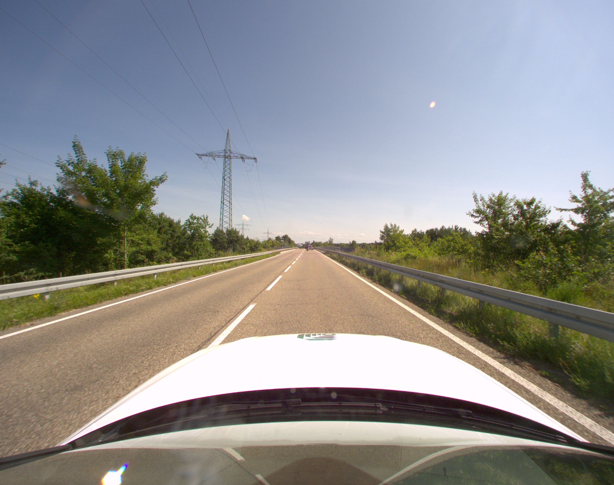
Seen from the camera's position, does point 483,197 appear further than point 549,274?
Yes

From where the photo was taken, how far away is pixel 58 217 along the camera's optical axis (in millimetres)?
12966

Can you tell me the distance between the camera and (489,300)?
415 cm

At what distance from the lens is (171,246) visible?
1187 inches

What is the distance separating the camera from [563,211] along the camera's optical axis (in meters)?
10.2

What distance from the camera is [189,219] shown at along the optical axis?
23.8 metres

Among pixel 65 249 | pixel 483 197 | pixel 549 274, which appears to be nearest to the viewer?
pixel 549 274

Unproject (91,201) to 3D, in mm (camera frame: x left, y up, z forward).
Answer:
(12839, 2391, 14518)

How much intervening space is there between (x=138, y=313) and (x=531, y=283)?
1259cm

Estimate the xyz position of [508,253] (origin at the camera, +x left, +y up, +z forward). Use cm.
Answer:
(-966, -52, 1102)

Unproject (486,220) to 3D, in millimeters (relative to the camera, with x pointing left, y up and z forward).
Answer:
(-10533, 1293, 13595)

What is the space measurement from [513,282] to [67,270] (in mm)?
25491

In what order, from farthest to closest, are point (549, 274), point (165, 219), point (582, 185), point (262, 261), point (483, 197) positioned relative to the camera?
point (165, 219) > point (262, 261) > point (483, 197) > point (582, 185) > point (549, 274)

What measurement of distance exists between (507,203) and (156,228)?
98.2 feet

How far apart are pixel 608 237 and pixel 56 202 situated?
27.4 metres

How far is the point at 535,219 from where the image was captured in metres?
10.2

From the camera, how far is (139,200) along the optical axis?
14632 mm

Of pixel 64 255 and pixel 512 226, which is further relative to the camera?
pixel 64 255

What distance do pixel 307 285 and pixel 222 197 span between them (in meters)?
61.2

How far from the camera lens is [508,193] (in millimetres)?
12642

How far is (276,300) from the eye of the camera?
271 inches

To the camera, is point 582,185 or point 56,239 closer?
point 582,185

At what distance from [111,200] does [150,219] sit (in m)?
2.12
